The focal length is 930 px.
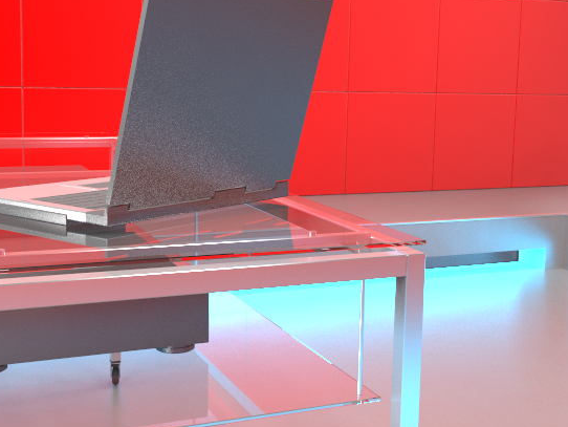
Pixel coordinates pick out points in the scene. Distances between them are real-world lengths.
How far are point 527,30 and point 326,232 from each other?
4.04 meters

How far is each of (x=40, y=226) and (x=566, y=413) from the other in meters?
1.73

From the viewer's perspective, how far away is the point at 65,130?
13.1 ft

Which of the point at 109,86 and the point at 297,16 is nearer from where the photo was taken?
the point at 297,16

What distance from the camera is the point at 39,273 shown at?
1.38 metres

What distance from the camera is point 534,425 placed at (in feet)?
7.61

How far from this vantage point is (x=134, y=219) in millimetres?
1093

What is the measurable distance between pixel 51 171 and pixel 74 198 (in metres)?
0.45

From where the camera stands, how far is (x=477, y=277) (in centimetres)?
393

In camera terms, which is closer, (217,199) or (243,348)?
(217,199)

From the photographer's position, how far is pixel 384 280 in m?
3.84

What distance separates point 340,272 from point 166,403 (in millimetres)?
280

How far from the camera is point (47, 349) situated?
4.02ft

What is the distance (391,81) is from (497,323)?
169cm

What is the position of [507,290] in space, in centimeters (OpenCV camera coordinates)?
(90, 31, 372)

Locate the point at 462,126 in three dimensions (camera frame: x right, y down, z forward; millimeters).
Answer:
(924, -450, 4749)

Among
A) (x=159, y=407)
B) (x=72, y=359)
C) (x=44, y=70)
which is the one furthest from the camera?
(x=44, y=70)

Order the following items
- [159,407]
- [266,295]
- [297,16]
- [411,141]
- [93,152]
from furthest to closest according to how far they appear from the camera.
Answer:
1. [411,141]
2. [266,295]
3. [93,152]
4. [297,16]
5. [159,407]

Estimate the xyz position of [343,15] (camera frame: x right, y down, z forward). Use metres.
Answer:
(0.28, -0.94, 4.39)

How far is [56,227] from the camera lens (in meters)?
1.09

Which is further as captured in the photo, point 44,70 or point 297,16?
point 44,70

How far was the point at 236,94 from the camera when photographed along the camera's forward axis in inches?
45.6

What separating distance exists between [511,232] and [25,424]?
3.20 meters
